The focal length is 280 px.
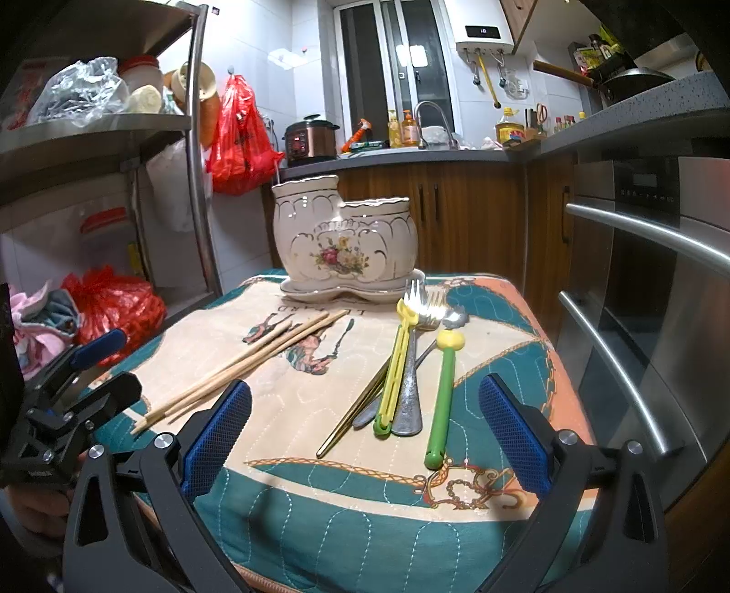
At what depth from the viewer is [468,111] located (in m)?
1.310

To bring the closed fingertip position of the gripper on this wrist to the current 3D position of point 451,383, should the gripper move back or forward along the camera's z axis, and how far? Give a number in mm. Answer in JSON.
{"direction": "forward", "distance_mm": 50}

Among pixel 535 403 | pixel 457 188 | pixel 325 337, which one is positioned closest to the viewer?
pixel 535 403

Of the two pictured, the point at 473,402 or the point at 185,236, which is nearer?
the point at 473,402

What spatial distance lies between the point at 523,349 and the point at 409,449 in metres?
0.131

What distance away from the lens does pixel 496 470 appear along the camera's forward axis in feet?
0.369

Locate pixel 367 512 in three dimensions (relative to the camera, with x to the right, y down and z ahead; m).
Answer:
(0.001, 0.096, 0.102)

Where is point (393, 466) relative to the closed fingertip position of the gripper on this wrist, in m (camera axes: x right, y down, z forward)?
(0.013, 0.049, -0.002)

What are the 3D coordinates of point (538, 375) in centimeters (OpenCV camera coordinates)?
(12.6, 5.4, 17.2)

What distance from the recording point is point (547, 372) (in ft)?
0.567

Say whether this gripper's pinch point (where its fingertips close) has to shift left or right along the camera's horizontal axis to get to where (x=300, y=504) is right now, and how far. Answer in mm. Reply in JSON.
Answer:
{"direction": "left", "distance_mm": 32}

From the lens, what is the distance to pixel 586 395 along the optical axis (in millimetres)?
437

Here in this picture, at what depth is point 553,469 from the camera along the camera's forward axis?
0.180 feet

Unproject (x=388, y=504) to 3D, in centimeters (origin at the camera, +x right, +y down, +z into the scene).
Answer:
(1.1, 9.4, 10.5)

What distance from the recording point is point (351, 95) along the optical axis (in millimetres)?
1577

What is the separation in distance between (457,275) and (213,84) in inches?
46.58

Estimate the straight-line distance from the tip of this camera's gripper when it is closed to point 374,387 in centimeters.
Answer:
6.2

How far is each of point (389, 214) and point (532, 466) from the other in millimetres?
268

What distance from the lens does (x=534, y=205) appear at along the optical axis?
34.05 inches

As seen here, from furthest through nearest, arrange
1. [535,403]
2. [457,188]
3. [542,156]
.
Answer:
[457,188]
[542,156]
[535,403]

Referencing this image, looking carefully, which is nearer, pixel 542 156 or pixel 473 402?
pixel 473 402

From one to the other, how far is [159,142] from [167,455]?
2.451 ft

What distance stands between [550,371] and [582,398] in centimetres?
46.8

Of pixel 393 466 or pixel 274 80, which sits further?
pixel 274 80

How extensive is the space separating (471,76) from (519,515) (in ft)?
6.280

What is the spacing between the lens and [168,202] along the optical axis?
0.645m

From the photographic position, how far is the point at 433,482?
0.375 feet
